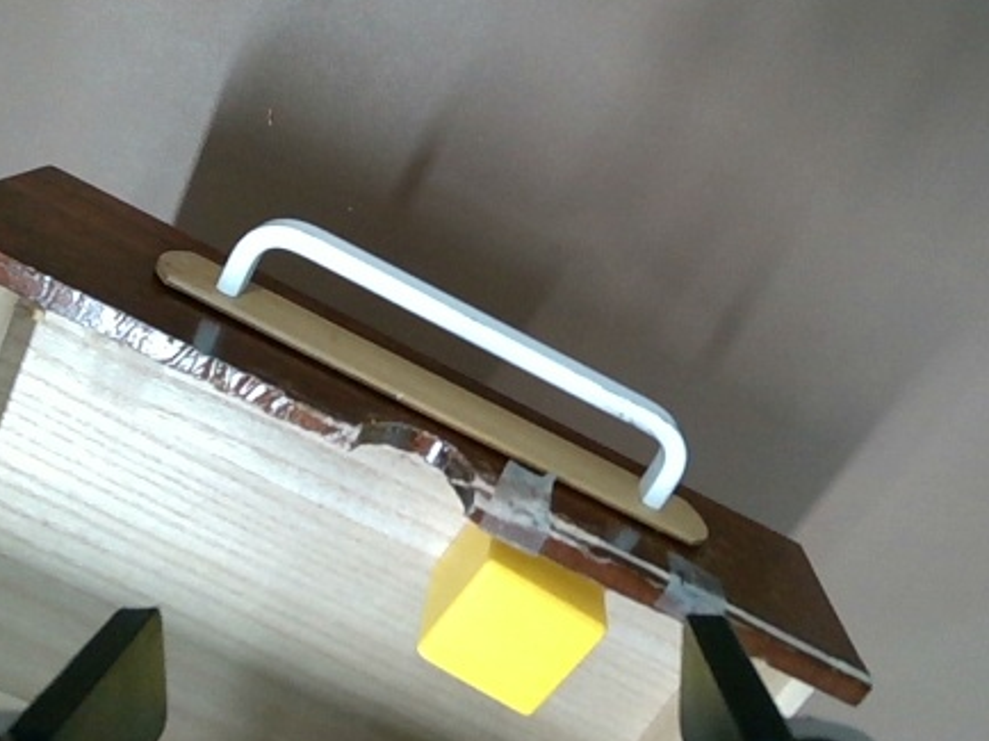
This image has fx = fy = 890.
Q1. If the yellow block at (511, 621) and the handle at (297, 238) were swept leftward together in the camera's view, which of the handle at (297, 238) or the yellow block at (511, 621) would be at the back, liable to be bumped from behind?
A1. the yellow block

Q2. After the wrist spins the camera 360 degrees about its viewing axis, where does the handle at (297, 238) appear, right or left?
A2. left

